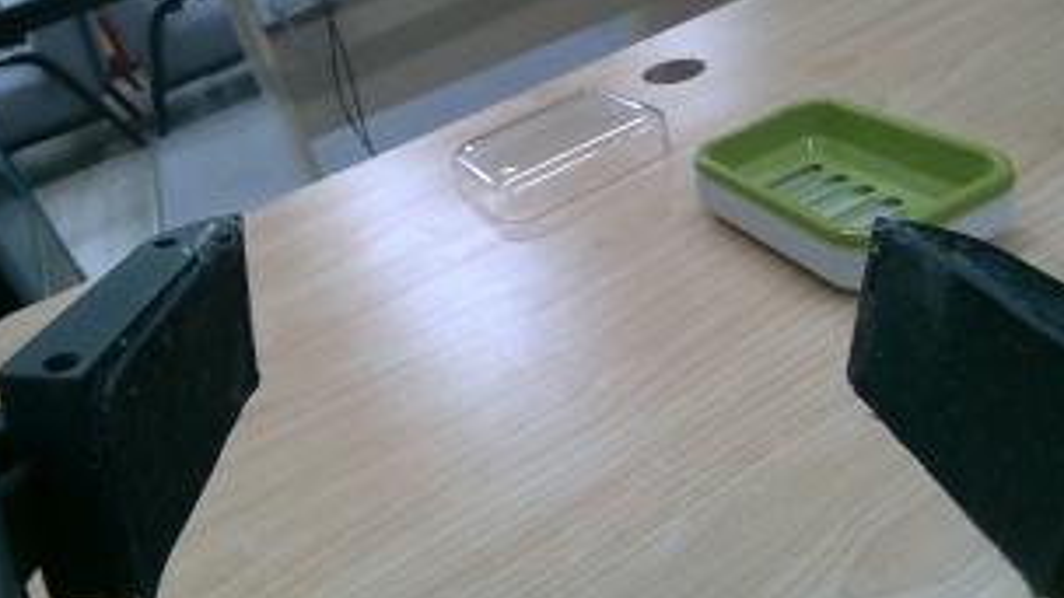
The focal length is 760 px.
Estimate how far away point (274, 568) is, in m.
0.300
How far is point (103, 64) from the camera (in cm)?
260.1
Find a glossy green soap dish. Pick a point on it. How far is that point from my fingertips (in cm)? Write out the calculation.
Where the fingertips would meet: pixel (544, 258), depth ≈ 11.2 cm
Glossy green soap dish: pixel (855, 176), depth ≈ 39.0 cm
Ahead = object depth - fingertip depth = 39.0 - 11.2 = 27.8 cm
Right of the fingertips ≈ 18.6 cm
Down from the fingertips ≈ -3.7 cm
Total distance = sqrt(ahead^2 + right^2 + down^2) = sqrt(27.8^2 + 18.6^2 + (-3.7)^2) = 33.7 cm
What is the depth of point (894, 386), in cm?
9.3
